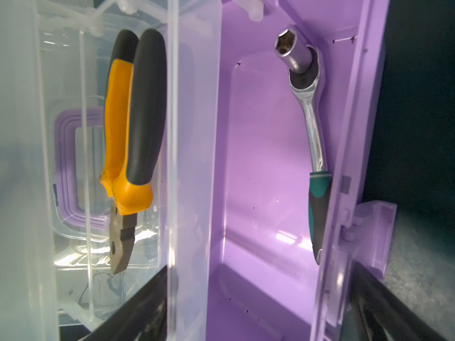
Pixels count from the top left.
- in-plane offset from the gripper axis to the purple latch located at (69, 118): Left 0.159 m, up 0.051 m.
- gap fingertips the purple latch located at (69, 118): 0.194 m.
